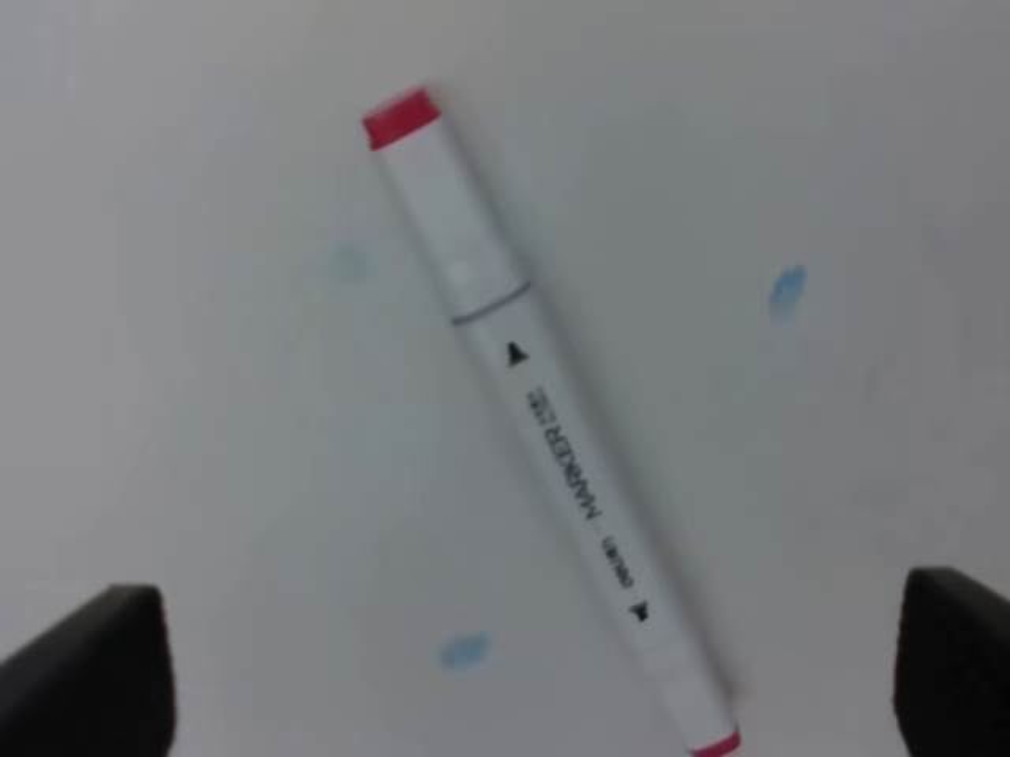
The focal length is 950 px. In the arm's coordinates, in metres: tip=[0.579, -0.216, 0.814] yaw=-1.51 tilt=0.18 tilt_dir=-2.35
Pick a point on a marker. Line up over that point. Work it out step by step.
Marker: pixel (543, 418)
Spot straight below the gripper: (479, 346)
Gap right in the picture: about 0.012 m
Gap up in the picture: about -0.017 m
Picture right, in the arm's axes = (cos(yaw), sin(yaw)) = (cos(-1.51), sin(-1.51)) = (0.061, -0.998)
Picture up, in the arm's axes = (-sin(yaw), cos(yaw)) = (0.998, 0.061)
Move = gap right * picture right + gap up * picture up = 0.012 * (0.061, -0.998) + (-0.017) * (0.998, 0.061) = (-0.016, -0.013) m
Goal = tip + move = (0.579, -0.216) + (-0.016, -0.013) = (0.563, -0.229) m
Length of the move = sqrt((-0.016)^2 + (-0.013)^2) = 0.021 m
Lined up to begin with (within 0.02 m)? 0.021 >= 0.02, so no
